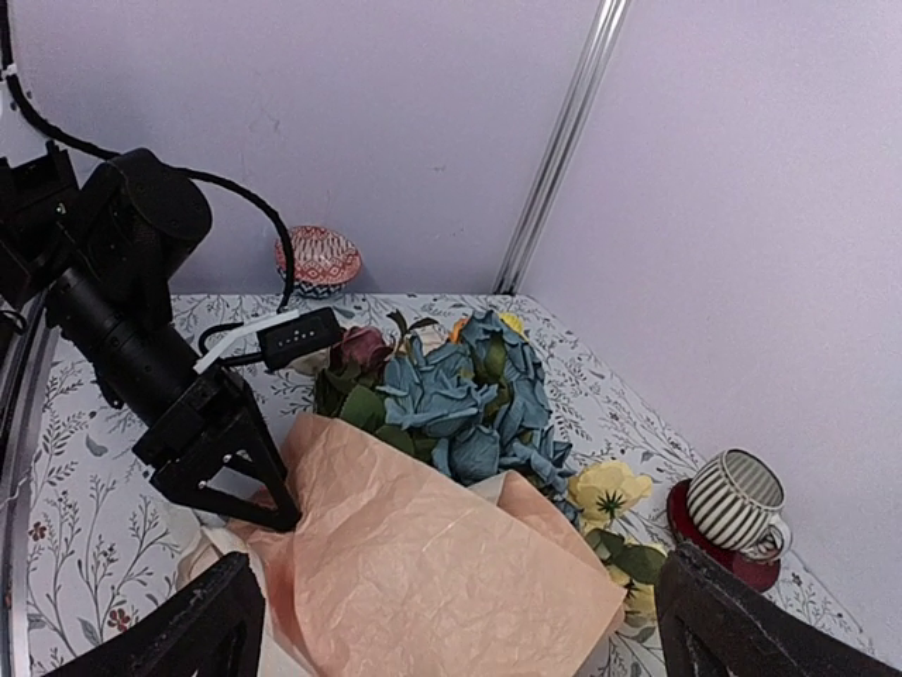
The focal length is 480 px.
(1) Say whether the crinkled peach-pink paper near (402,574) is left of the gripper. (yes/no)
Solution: Yes
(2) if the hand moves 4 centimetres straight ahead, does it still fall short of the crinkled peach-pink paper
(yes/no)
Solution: Yes
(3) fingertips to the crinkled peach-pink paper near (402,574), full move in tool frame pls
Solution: Left 2.7 centimetres / down 11.6 centimetres / forward 8.6 centimetres
